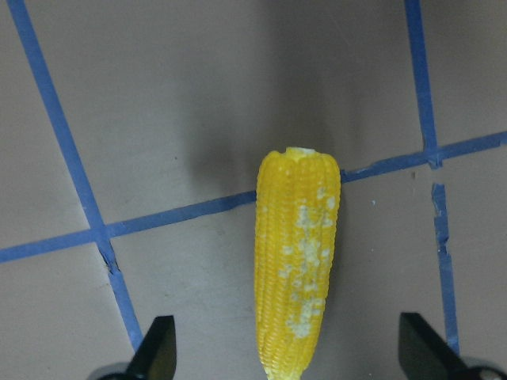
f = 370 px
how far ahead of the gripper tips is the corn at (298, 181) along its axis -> Estimated 5.6 cm.
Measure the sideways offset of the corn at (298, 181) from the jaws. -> 1.1 cm to the right, more or less.
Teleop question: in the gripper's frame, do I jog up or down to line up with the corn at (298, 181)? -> Move up.
